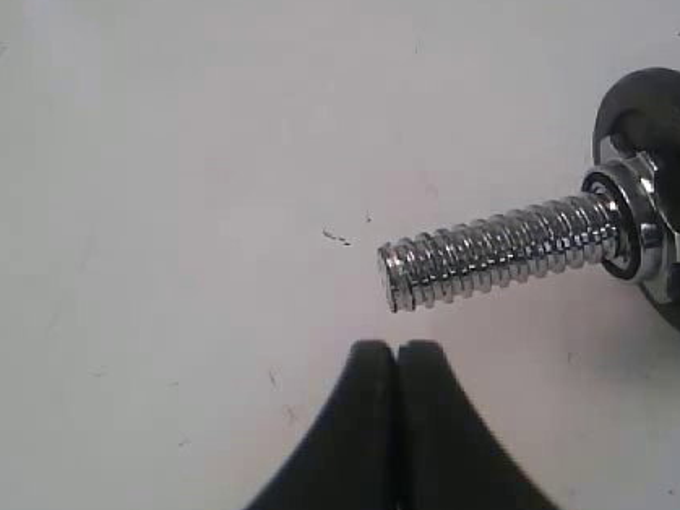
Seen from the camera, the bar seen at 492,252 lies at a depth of 9 inches.
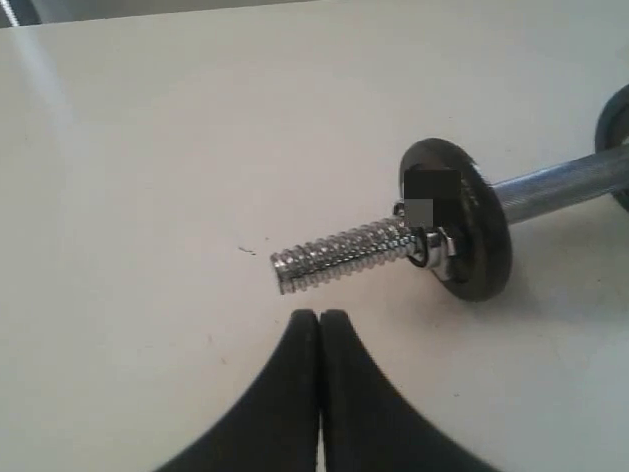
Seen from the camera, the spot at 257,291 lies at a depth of 11 inches.
